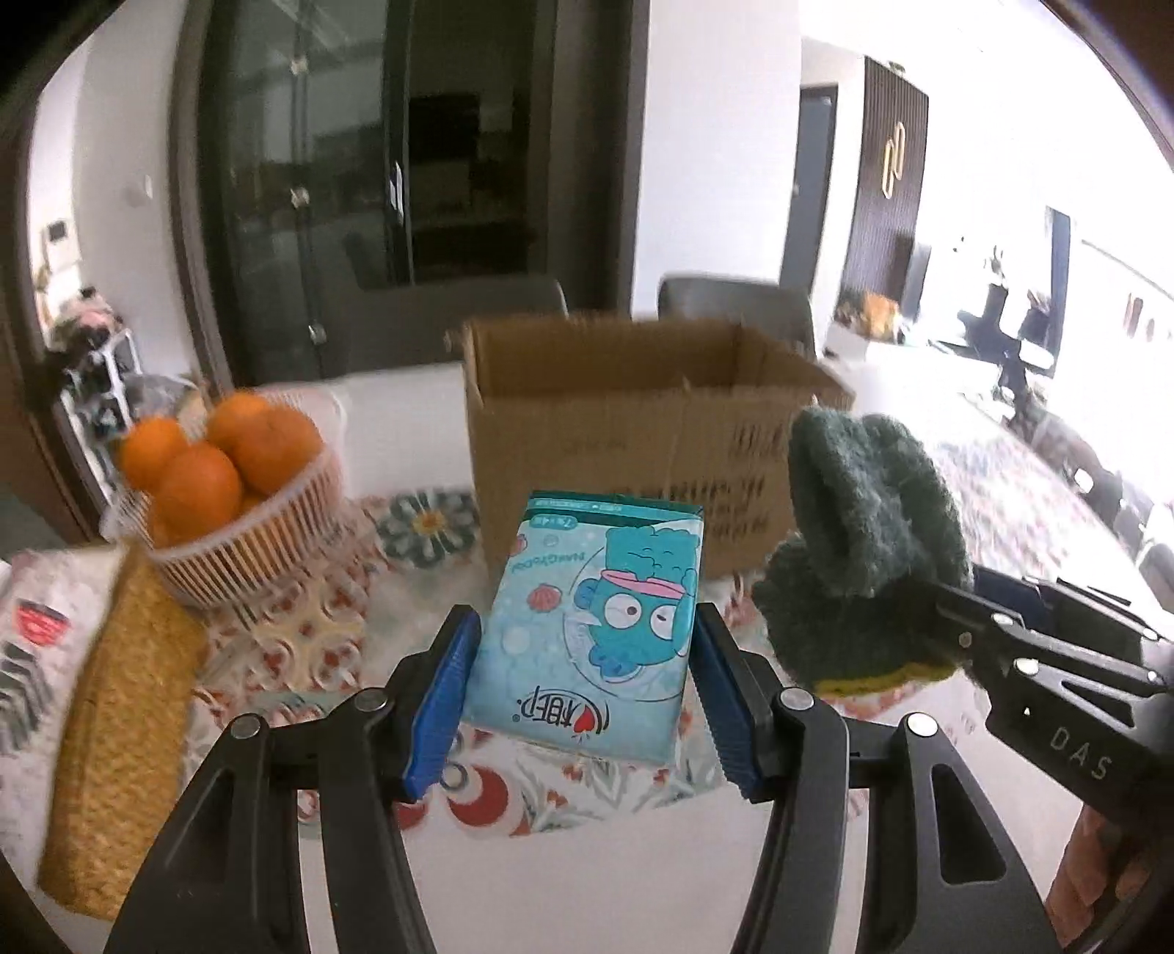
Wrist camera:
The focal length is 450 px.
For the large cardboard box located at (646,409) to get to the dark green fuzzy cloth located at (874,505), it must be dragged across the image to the right.
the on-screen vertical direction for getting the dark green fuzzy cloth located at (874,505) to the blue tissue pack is down
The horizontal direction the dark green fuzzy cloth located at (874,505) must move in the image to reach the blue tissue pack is left.
